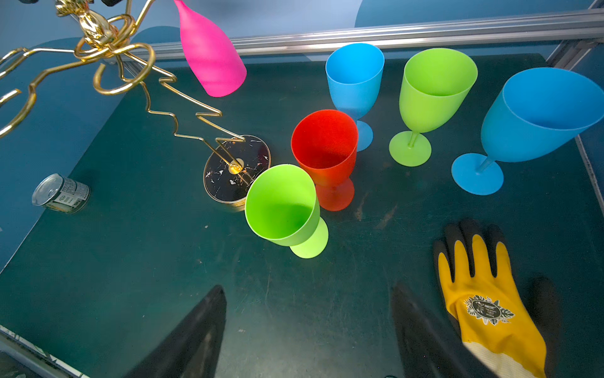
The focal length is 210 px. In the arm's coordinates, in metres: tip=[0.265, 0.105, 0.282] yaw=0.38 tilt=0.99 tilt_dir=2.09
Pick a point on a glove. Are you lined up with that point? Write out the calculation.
Glove: at (491, 320)
Spot straight below the gripper: (338, 297)
Error right in the image ≈ 0.190 m
Error up in the image ≈ -0.026 m
Image right, in the arm's axes = (cos(yaw), sin(yaw)) = (cos(0.38), sin(0.38)) = (0.929, 0.371)
Image up, in the arm's axes = (-sin(yaw), cos(yaw)) = (-0.371, 0.929)
Move = error right · image right + error up · image up = 0.190 · (0.929, 0.371) + (-0.026) · (-0.371, 0.929) = (0.186, 0.046) m
Target = tip + move = (0.265, 0.105) + (0.186, 0.046) = (0.451, 0.151) m
Length of the move = √(0.186² + 0.046²) = 0.192 m
Lined up (within 0.02 m)? 0.192 ≥ 0.02, so no
